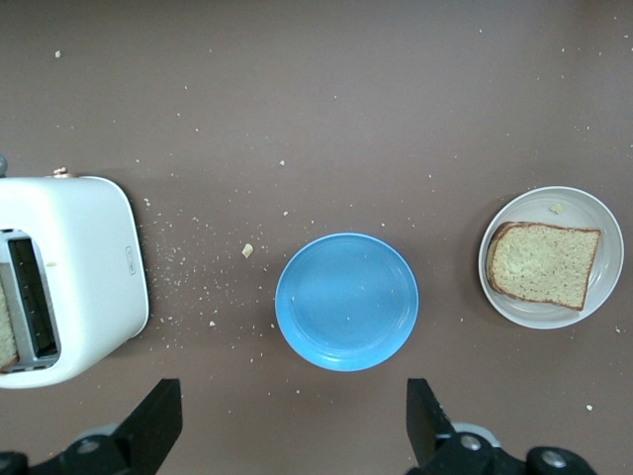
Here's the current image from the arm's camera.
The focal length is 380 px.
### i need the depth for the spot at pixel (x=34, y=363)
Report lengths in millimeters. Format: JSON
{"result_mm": 400}

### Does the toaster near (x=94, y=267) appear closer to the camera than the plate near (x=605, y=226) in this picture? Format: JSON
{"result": true}

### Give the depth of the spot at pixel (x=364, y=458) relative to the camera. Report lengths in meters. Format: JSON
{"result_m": 0.587}

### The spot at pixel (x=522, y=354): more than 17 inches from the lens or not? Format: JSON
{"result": true}

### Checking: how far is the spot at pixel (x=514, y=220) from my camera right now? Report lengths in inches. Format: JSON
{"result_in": 20.7}

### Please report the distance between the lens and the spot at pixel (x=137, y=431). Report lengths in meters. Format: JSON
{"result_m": 0.114}

